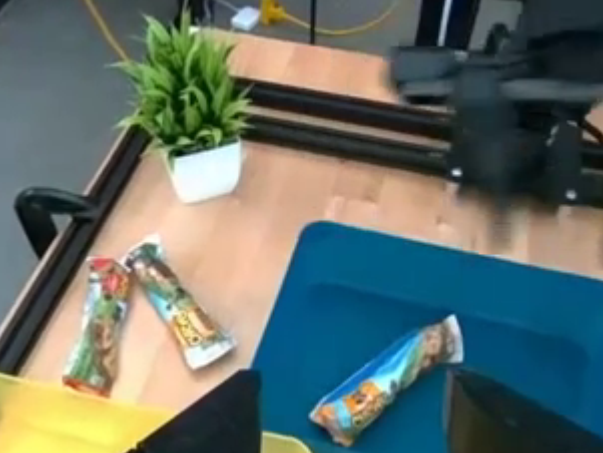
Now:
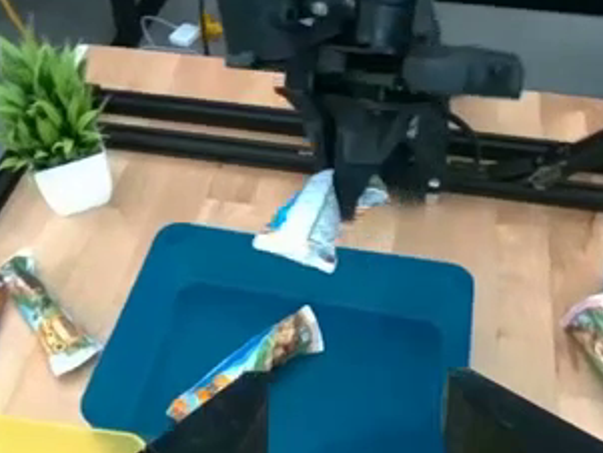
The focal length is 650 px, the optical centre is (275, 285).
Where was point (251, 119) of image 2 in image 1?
[379, 116]
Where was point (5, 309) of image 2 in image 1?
[133, 297]
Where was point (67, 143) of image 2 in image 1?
[215, 132]
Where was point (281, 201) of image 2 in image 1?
[408, 202]
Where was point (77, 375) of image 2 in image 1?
[211, 370]
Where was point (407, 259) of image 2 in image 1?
[557, 273]
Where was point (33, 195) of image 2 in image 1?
[156, 180]
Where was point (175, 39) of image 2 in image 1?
[237, 22]
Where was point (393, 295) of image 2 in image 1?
[537, 310]
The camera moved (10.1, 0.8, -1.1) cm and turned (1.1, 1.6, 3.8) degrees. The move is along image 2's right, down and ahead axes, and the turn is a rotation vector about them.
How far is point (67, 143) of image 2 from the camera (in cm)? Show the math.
Same point in image 1: (215, 132)
Lens distortion: small
Without the rotation = (215, 132) rotated by (-1.1, -1.6, -3.8) degrees = (187, 150)
Disparity in x = 187 − 67 = 120 px
Pixels from centre = 187 − 275 = -88 px
Depth = (focal length × move right − pixels from centre × move ahead) / disparity = (650 × 10.1 − (-88) × (-1.1)) / 120 = (6565 − 96.8) / 120 = 6468.2 / 120 = 53.9 cm
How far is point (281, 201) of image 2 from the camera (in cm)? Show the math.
Same point in image 1: (408, 202)
Lens distortion: small
Without the rotation = (408, 202) rotated by (-1.1, -1.6, -3.8) degrees = (384, 207)
Disparity in x = 384 − 281 = 103 px
Pixels from centre = 384 − 275 = 109 px
Depth = (focal length × move right − pixels from centre × move ahead) / disparity = (650 × 10.1 − 109 × (-1.1)) / 103 = (6565 − (-119.9)) / 103 = 6684.9 / 103 = 64.9 cm
